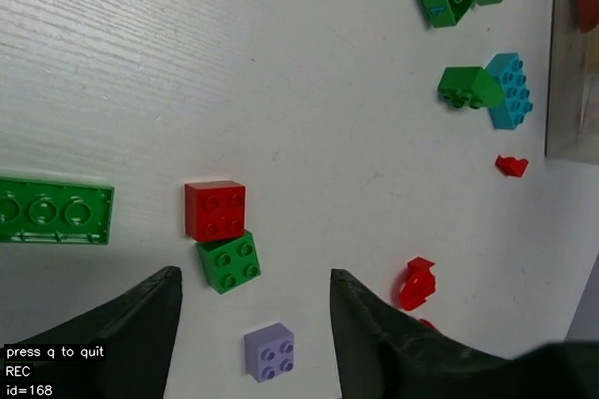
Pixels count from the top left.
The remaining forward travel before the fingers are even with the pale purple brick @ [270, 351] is 39 mm.
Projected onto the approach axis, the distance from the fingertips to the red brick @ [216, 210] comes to 80 mm.
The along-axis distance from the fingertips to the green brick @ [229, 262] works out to 66 mm.
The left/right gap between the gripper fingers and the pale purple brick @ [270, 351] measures 6 mm right.
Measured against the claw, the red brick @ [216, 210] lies left.
